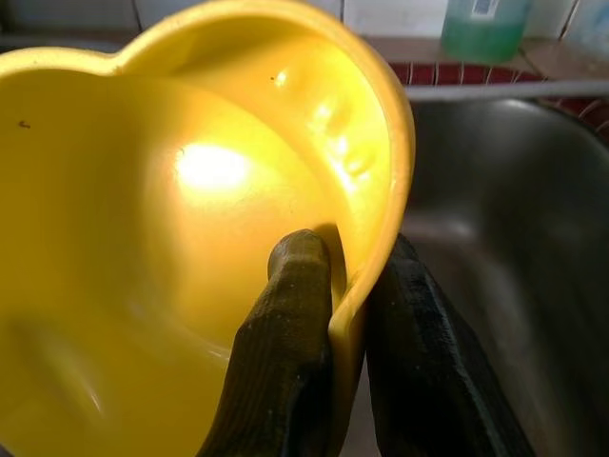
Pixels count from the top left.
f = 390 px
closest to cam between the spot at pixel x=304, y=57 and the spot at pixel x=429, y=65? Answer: spot at pixel x=304, y=57
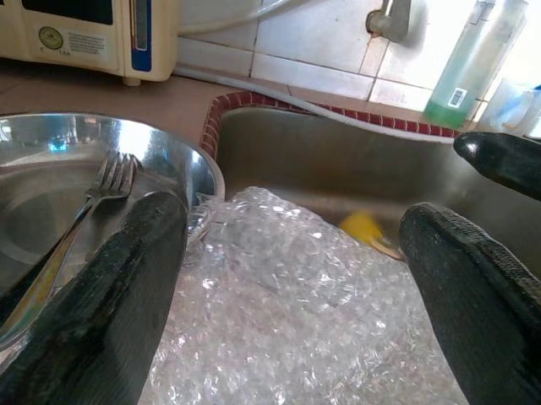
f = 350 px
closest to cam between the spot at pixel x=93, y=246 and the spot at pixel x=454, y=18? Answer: spot at pixel x=93, y=246
